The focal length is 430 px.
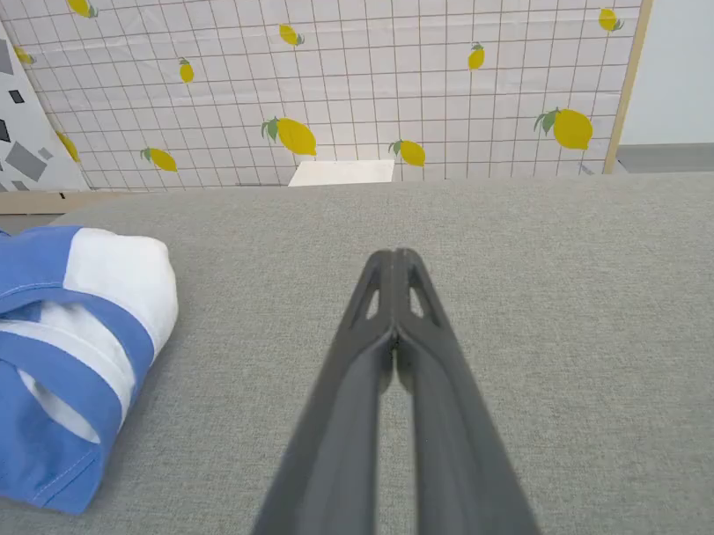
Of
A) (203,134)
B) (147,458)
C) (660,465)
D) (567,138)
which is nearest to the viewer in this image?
(660,465)

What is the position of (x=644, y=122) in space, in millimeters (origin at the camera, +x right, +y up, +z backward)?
(722, 363, -1009)

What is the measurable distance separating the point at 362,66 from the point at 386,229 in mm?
592

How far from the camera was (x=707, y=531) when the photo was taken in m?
0.181

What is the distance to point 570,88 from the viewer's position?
0.804 meters

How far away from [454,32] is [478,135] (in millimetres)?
217

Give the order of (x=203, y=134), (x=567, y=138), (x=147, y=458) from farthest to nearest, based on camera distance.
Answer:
(x=203, y=134)
(x=567, y=138)
(x=147, y=458)

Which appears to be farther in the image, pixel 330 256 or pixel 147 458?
pixel 330 256

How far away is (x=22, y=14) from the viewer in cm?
84.1

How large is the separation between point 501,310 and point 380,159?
73.6 cm

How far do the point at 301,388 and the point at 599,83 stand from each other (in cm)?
85.1

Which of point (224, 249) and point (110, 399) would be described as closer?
point (110, 399)

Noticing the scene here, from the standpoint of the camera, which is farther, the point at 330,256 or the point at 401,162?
the point at 401,162

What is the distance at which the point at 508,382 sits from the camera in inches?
9.63

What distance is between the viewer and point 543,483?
20.5cm

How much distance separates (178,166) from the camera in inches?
41.21

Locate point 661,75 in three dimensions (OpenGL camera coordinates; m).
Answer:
(0.716, 0.452, -0.930)

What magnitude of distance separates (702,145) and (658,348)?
111.4cm

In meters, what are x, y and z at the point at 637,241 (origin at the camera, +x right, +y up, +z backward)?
(0.219, 0.020, -0.323)

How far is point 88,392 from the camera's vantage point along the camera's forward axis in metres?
0.220

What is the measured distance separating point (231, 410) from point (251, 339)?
0.167 ft

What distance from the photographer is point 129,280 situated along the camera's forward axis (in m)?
0.280

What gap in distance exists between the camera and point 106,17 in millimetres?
827
